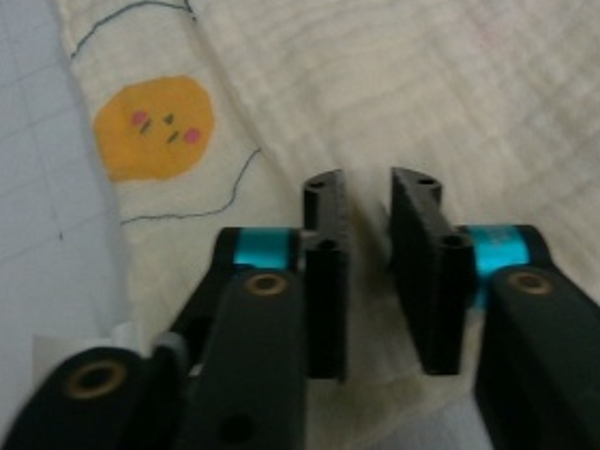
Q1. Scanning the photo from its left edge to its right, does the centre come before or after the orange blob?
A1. After

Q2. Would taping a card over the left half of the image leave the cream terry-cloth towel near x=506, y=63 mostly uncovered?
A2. Yes

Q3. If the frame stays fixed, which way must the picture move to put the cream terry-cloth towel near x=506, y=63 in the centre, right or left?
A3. Left

